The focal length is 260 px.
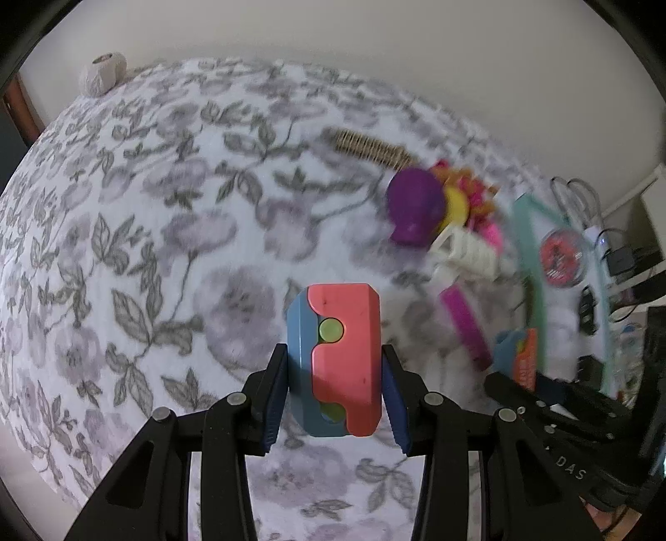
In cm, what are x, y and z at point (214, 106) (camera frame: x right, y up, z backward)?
(-14.8, 22.7, -24.0)

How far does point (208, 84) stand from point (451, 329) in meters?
0.44

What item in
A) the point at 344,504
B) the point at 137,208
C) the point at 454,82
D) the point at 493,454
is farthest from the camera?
the point at 454,82

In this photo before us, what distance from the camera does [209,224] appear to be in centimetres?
19.2

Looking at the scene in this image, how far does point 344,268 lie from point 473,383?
15.0 centimetres

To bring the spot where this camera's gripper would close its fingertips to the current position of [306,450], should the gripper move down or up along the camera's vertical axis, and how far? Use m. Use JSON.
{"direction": "down", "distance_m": 0.081}

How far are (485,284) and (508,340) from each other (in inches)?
3.37

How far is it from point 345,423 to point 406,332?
0.11m

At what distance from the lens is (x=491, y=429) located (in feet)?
0.20

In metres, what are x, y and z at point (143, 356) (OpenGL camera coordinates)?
(-0.143, -0.053, -0.151)

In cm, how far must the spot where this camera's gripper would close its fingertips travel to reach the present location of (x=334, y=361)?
3.2

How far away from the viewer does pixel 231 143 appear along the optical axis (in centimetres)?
22.2

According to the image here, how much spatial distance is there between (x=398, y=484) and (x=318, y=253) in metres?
0.20

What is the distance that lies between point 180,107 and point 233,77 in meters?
0.10

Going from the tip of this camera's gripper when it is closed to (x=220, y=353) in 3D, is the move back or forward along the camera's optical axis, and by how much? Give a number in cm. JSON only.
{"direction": "forward", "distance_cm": 3.4}

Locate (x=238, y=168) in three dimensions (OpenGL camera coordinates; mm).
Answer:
(-88, 111, -213)

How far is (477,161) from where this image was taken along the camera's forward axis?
0.906ft

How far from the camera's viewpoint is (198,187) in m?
0.20

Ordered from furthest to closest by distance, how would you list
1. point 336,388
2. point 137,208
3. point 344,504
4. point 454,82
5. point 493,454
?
point 454,82
point 137,208
point 344,504
point 336,388
point 493,454

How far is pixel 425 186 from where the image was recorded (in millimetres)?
174

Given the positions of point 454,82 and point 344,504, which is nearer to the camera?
point 344,504

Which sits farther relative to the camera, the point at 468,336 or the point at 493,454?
the point at 468,336

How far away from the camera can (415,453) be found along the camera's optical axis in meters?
0.06

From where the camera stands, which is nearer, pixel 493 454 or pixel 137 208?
pixel 493 454

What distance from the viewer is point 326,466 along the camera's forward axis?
15.1cm

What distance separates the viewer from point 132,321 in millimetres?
156

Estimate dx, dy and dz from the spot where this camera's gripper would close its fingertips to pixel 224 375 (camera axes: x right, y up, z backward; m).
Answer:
(-0.074, -0.028, -0.029)
